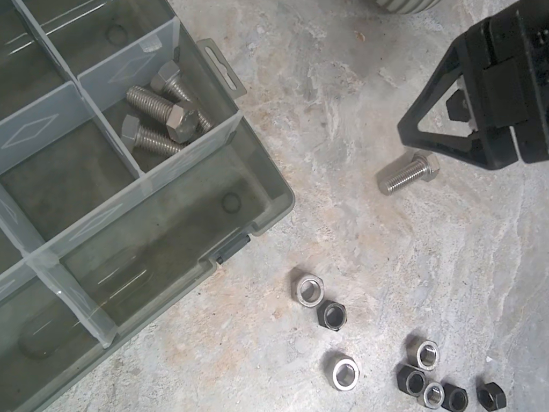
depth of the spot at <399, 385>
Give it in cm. 30.2 cm
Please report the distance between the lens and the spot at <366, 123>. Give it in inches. 13.0 in
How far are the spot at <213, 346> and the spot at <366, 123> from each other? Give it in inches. 8.6 in
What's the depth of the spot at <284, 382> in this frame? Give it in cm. 27.5 cm
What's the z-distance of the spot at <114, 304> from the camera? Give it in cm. 24.7 cm
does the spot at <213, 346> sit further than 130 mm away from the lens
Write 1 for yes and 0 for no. 1
